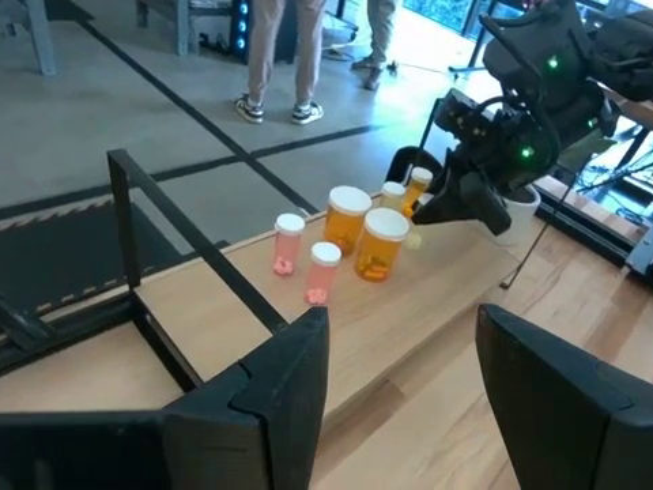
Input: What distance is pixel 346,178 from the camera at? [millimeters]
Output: I'd estimate 2341 mm.
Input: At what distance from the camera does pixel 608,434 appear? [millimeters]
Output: Roughly 54 mm from the viewpoint.
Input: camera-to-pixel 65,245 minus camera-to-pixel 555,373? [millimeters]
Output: 1545 mm.
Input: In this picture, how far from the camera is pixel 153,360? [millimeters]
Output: Somewhere near 398 mm.
